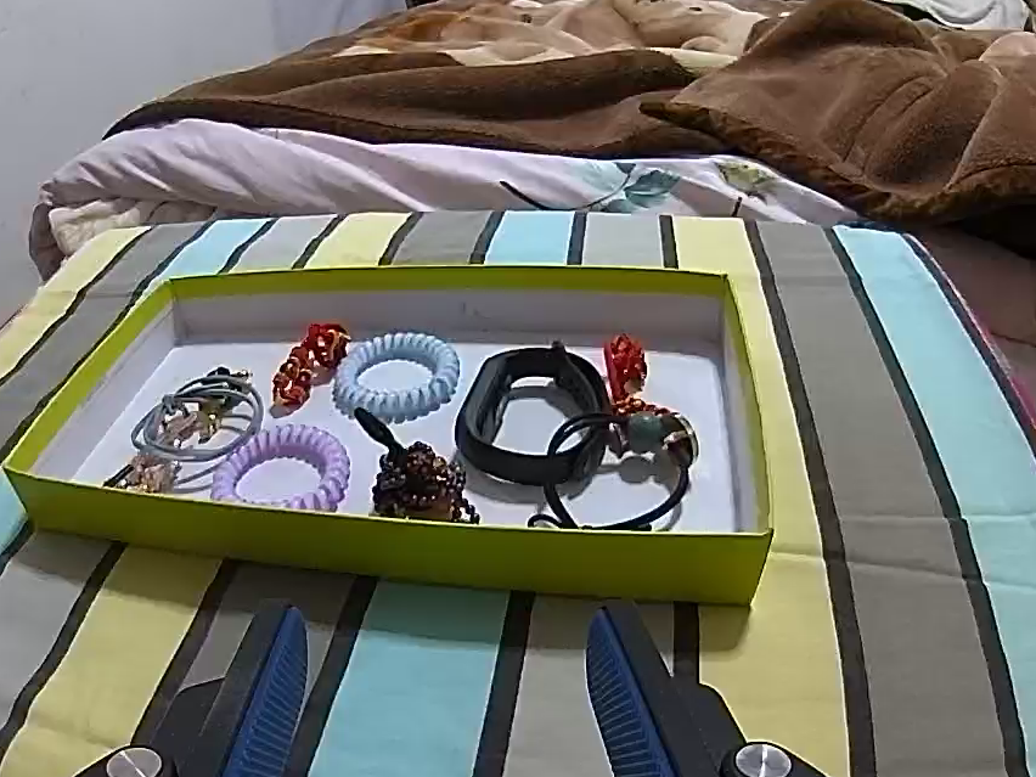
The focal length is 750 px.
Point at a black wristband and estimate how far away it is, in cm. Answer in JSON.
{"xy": [570, 372], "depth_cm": 28.8}
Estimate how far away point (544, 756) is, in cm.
18.7
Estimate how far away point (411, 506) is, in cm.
24.9
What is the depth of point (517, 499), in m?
0.260
